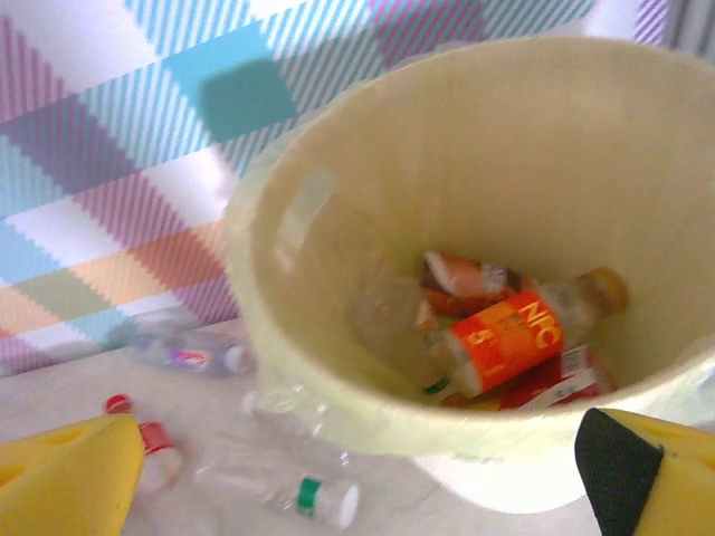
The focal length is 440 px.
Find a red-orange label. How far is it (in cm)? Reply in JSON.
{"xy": [509, 337], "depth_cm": 33.6}
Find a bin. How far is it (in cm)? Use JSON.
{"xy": [544, 156], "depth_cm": 32.8}
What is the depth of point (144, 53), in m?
0.357
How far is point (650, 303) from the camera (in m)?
0.302
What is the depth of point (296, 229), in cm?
28.5
